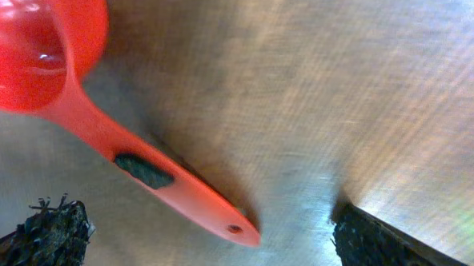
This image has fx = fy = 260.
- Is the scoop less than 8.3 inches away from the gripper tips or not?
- yes
